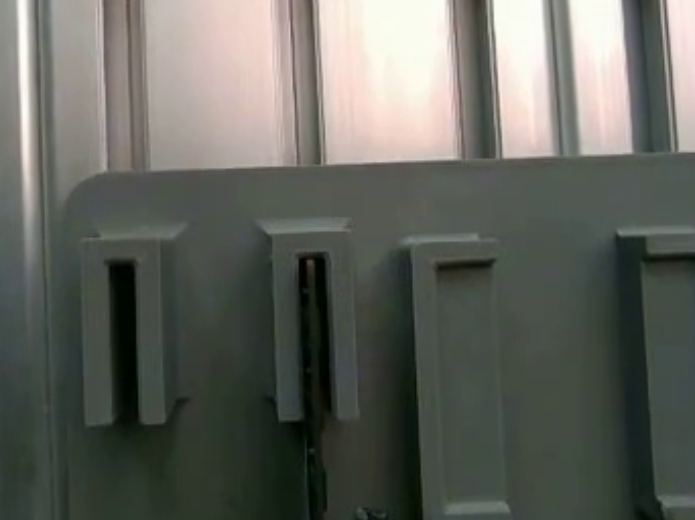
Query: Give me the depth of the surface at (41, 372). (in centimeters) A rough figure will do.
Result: The surface at (41, 372) sits about 17 cm away.
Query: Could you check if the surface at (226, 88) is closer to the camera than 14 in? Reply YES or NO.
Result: YES
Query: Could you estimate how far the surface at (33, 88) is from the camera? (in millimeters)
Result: Looks like 174 mm.
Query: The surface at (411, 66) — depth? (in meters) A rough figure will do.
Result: Roughly 0.18 m from the viewpoint.
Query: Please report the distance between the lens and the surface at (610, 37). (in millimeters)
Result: About 191 mm.
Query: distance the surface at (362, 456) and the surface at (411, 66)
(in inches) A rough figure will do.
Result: It's about 3 in.
